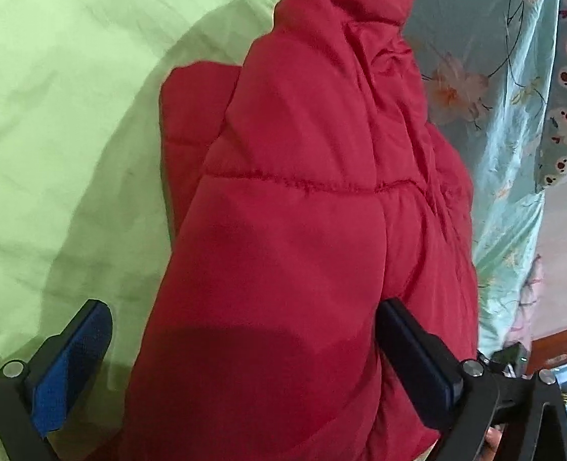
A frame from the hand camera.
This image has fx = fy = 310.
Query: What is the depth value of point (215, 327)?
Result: About 0.078 m.
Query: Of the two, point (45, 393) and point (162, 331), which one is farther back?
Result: Point (162, 331).
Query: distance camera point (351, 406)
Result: About 0.092 m.
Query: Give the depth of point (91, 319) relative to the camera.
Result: About 0.081 m.
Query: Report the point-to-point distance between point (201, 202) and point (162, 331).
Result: About 0.040 m.
